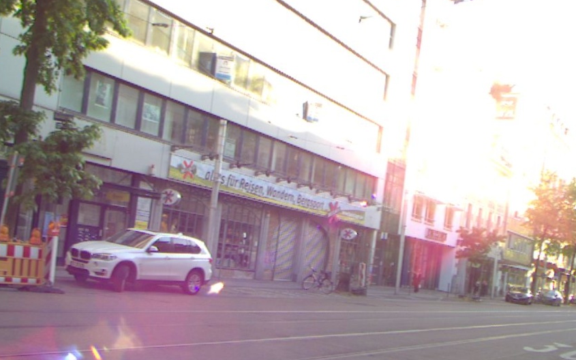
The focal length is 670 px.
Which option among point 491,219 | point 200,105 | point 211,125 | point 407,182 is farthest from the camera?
point 491,219

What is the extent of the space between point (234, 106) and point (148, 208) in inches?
243

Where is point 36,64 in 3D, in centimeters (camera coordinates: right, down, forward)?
(-618, -271, 1684)

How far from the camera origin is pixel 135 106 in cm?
2601

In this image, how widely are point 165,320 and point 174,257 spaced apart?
24.5ft

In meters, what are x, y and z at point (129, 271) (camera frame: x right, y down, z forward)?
(-4.40, 2.44, 18.46)

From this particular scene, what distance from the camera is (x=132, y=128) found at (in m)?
25.8

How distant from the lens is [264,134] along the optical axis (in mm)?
31756

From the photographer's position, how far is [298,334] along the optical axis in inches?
512

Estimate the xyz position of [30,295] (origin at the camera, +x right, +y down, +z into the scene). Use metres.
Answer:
(-5.63, 2.44, 14.46)

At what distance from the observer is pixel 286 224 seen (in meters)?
34.9

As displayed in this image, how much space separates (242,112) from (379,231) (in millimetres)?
18118

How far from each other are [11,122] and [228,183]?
13.3 m

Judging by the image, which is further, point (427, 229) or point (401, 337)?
point (427, 229)

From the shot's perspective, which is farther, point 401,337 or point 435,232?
point 435,232

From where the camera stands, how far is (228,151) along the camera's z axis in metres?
29.9

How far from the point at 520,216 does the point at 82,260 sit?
2374 inches

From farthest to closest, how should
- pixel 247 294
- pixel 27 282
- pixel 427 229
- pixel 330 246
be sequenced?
pixel 427 229 > pixel 330 246 > pixel 247 294 > pixel 27 282

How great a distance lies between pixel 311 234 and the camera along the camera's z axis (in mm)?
37095

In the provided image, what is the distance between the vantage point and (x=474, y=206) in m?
58.0

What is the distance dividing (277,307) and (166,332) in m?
8.50

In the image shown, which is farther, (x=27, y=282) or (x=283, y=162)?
(x=283, y=162)

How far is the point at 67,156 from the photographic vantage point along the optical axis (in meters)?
16.3
